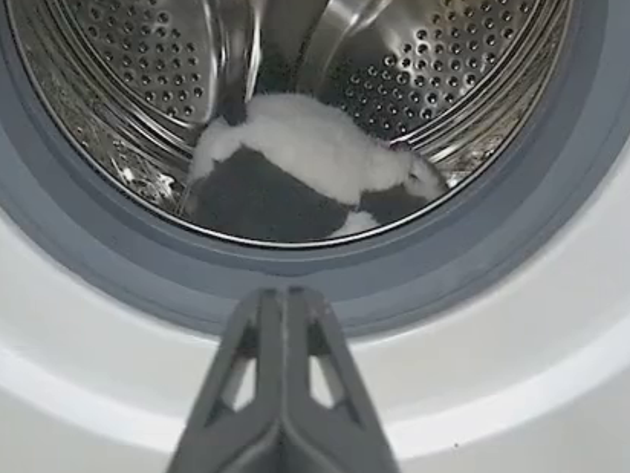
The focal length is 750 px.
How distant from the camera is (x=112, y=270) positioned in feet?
1.344

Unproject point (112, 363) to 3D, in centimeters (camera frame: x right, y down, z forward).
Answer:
(-12.1, 7.6, 44.1)

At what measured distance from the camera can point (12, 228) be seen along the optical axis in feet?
1.304

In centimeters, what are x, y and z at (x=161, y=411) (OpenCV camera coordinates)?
(-9.6, 10.8, 45.7)

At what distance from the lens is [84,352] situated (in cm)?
43.8

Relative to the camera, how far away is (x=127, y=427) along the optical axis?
1.477 feet

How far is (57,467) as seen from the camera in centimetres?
45.8

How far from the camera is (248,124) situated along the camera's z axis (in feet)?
1.877

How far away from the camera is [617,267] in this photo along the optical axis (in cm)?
40.0

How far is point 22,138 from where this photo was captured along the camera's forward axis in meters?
0.390

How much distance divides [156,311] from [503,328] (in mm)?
196

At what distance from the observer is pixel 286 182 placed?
0.558m

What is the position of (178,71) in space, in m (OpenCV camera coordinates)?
(-0.109, -0.129, 0.592)
